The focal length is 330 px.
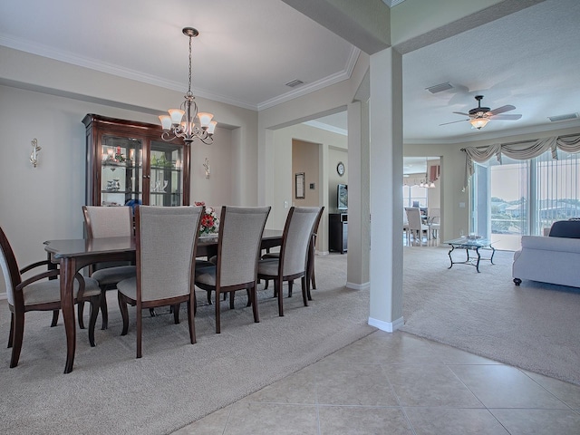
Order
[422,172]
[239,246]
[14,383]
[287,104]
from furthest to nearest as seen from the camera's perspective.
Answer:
[422,172]
[287,104]
[239,246]
[14,383]

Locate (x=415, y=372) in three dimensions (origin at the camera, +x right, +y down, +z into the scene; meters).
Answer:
(0.77, 0.94, 1.99)

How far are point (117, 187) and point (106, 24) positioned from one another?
1.75m

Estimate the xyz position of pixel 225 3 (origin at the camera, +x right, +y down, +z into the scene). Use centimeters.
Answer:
(-54, -179, 272)

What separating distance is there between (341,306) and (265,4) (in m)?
2.84

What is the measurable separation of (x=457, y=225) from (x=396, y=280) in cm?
645

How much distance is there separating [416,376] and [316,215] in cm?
176

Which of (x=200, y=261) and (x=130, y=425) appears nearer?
(x=130, y=425)

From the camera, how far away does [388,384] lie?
1.85 meters

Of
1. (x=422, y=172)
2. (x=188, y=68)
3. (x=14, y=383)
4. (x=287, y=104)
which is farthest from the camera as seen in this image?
(x=422, y=172)

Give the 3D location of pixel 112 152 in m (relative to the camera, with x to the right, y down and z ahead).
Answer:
(-2.11, -0.77, 3.88)

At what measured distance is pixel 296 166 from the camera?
7.37 m

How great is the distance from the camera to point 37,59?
11.3 feet

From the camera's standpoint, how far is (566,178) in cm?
673

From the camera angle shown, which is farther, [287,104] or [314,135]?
[314,135]

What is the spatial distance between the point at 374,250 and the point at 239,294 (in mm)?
1776

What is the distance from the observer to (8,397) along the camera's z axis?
1.68 m

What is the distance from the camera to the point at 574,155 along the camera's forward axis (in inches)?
262

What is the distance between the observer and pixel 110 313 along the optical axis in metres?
3.07

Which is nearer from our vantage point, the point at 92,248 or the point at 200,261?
the point at 92,248

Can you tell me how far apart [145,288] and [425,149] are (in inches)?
311

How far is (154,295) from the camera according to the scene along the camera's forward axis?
225cm

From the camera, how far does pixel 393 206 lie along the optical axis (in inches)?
102
